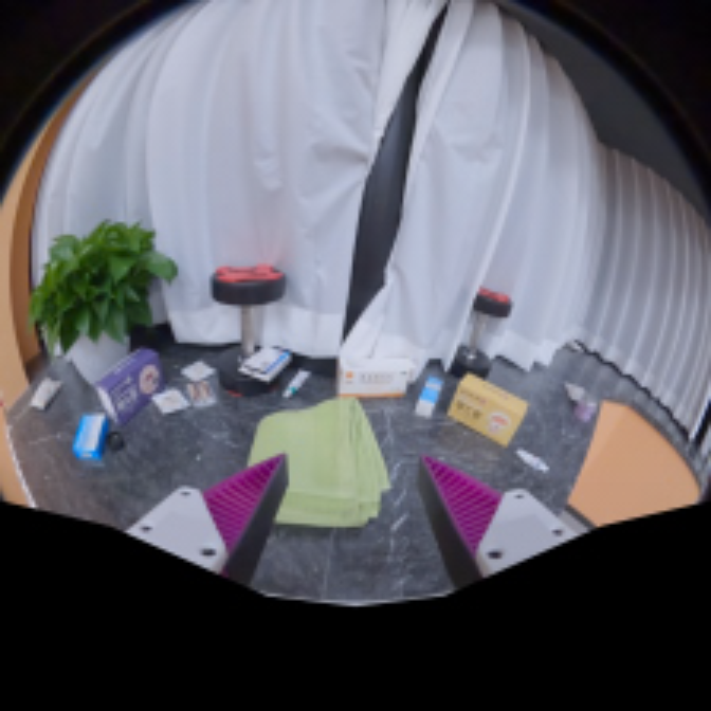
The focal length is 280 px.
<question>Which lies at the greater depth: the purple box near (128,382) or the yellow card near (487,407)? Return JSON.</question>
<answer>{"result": "yellow card"}</answer>
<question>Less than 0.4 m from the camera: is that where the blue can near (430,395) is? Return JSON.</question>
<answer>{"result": false}</answer>
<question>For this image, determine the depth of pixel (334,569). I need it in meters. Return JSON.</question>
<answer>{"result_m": 0.291}</answer>
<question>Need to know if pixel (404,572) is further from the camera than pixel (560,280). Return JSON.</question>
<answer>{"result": false}</answer>
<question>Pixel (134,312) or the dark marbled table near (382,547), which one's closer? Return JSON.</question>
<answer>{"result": "dark marbled table near (382,547)"}</answer>
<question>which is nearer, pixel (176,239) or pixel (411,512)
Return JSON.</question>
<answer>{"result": "pixel (411,512)"}</answer>
